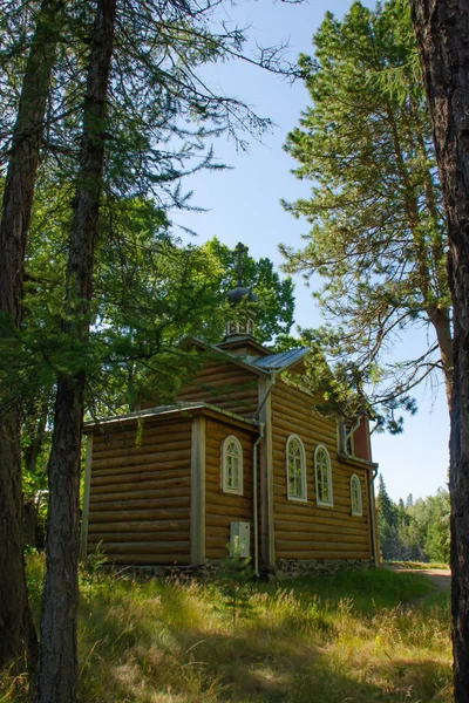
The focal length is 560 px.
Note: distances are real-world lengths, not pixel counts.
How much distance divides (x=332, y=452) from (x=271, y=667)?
41.6 ft

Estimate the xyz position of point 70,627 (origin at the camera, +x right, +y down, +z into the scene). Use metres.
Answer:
(-1.21, 2.04, 4.15)

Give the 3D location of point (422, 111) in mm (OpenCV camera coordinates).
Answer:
(3551, -4524, 10609)

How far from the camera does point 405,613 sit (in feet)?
33.2

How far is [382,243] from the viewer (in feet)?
36.7

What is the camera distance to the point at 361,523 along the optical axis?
19.8m

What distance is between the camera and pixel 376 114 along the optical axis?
37.8ft

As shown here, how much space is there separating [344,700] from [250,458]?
370 inches

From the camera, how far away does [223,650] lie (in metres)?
6.16

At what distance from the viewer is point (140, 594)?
314 inches

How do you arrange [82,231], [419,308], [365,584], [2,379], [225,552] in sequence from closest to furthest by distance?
[2,379] → [82,231] → [419,308] → [225,552] → [365,584]

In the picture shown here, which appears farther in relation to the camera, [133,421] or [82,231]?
[133,421]

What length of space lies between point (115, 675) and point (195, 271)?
156 inches

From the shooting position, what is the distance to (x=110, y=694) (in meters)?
4.61

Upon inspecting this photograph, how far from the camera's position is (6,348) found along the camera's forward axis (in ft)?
12.2

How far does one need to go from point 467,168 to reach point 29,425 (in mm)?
4773

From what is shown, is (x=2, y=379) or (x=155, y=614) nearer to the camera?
(x=2, y=379)

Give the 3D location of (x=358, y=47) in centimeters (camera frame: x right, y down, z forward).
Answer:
(249, -613, 1134)

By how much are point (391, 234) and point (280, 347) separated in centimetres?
1625

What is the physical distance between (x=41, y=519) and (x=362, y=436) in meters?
13.1

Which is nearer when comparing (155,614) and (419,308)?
(155,614)

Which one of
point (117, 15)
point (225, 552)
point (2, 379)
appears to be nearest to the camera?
point (2, 379)

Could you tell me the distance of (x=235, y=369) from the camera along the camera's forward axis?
619 inches
